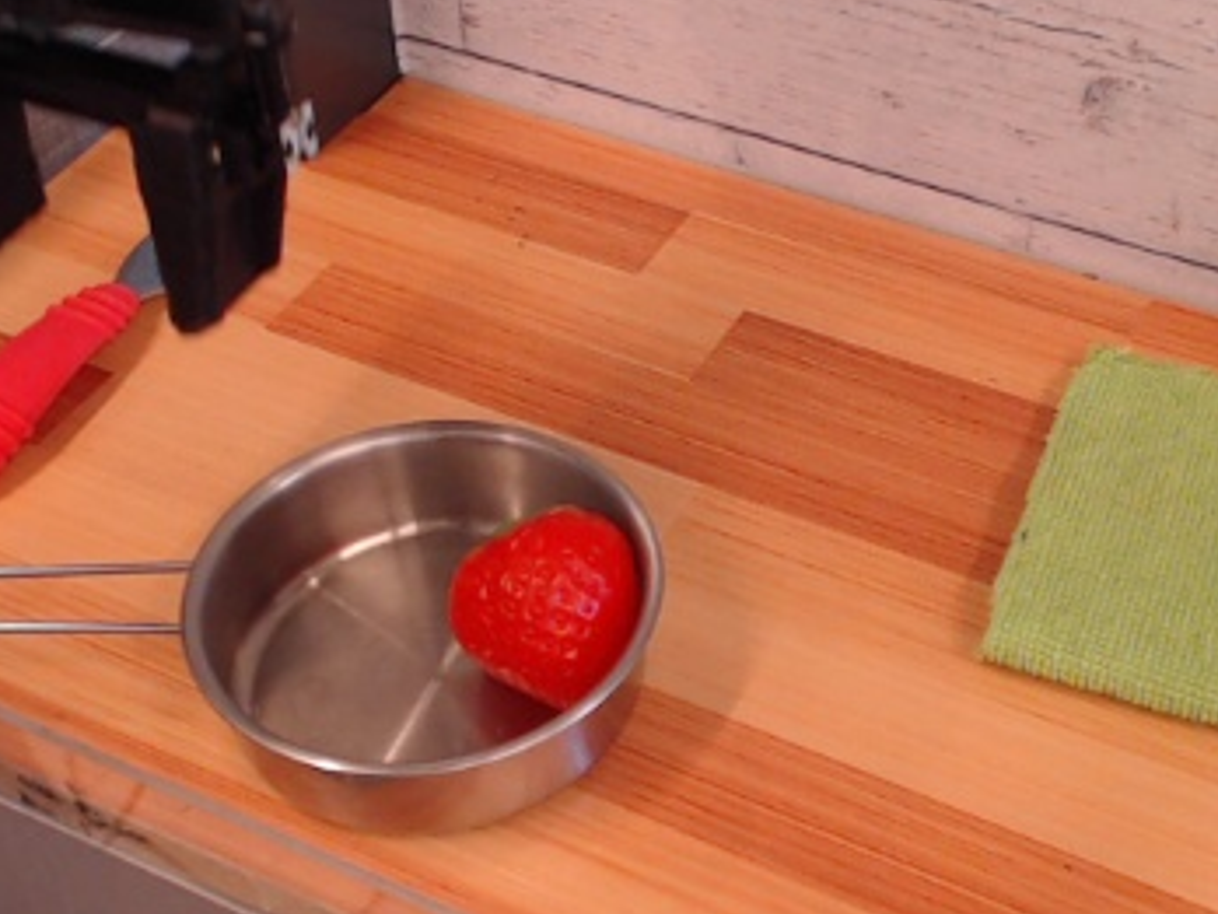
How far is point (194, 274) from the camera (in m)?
0.391
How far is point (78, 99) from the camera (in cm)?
38.7
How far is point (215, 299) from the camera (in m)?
0.396
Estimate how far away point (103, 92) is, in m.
0.383
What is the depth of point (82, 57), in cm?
38.8
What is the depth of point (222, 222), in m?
0.382
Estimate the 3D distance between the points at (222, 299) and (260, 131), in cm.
3.8
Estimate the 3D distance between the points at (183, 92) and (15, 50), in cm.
4.1
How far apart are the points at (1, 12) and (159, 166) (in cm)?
3.7
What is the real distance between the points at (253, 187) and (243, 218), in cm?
0.6
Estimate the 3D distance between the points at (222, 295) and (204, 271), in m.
0.008
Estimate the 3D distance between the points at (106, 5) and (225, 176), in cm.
3.5
